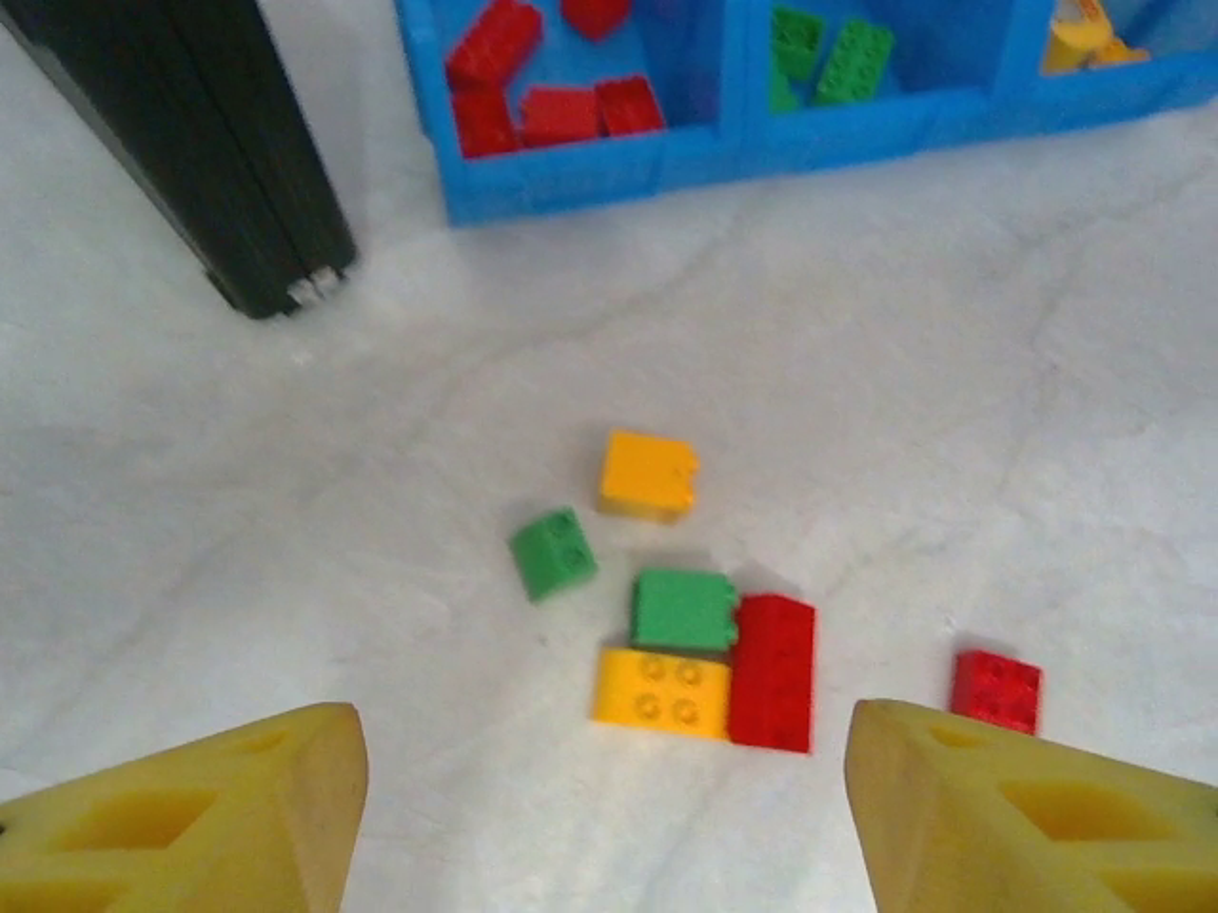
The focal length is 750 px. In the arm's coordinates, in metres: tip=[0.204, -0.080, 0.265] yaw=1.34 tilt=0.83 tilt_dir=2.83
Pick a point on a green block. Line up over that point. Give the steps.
Green block: pixel (552, 552)
Where the gripper would land: (553, 748)
Error right in the image: about -0.002 m
Error up in the image: about 0.081 m
Image right, in the arm's axes = (cos(yaw), sin(yaw)) = (cos(1.34), sin(1.34)) = (0.229, 0.973)
Image up, in the arm's axes = (-sin(yaw), cos(yaw)) = (-0.973, 0.229)
Move = error right * image right + error up * image up = -0.002 * (0.229, 0.973) + 0.081 * (-0.973, 0.229) = (-0.079, 0.017) m
New position = tip + move = (0.204, -0.080) + (-0.079, 0.017) = (0.125, -0.063) m
Length of the move = sqrt((-0.079)^2 + 0.017^2) = 0.081 m
Lined up already (within 0.02 m)? 0.081 >= 0.02, so no
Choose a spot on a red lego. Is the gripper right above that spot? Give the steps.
Red lego: pixel (775, 647)
Where the gripper would land: (553, 748)
Error right in the image: about 0.094 m
Error up in the image: about 0.041 m
Image right, in the arm's axes = (cos(yaw), sin(yaw)) = (cos(1.34), sin(1.34)) = (0.229, 0.973)
Image up, in the arm's axes = (-sin(yaw), cos(yaw)) = (-0.973, 0.229)
Move = error right * image right + error up * image up = 0.094 * (0.229, 0.973) + 0.041 * (-0.973, 0.229) = (-0.018, 0.101) m
New position = tip + move = (0.204, -0.080) + (-0.018, 0.101) = (0.186, 0.021) m
Length of the move = sqrt((-0.018)^2 + 0.101^2) = 0.103 m
Lined up (within 0.02 m)? 0.103 >= 0.02, so no
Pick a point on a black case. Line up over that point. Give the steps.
Black case: pixel (179, 80)
Where the gripper would land: (553, 748)
Error right in the image: about -0.129 m
Error up in the image: about 0.203 m
Image right, in the arm's axes = (cos(yaw), sin(yaw)) = (cos(1.34), sin(1.34)) = (0.229, 0.973)
Image up, in the arm's axes = (-sin(yaw), cos(yaw)) = (-0.973, 0.229)
Move = error right * image right + error up * image up = -0.129 * (0.229, 0.973) + 0.203 * (-0.973, 0.229) = (-0.227, -0.079) m
New position = tip + move = (0.204, -0.080) + (-0.227, -0.079) = (-0.023, -0.159) m
Length of the move = sqrt((-0.227)^2 + (-0.079)^2) = 0.240 m
Lined up already (within 0.02 m)? 0.240 >= 0.02, so no
